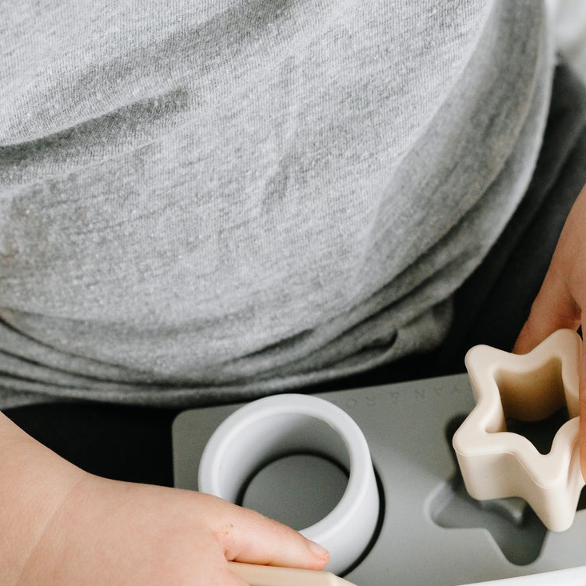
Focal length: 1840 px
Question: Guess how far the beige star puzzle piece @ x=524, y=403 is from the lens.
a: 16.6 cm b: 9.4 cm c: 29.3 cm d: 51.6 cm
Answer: d

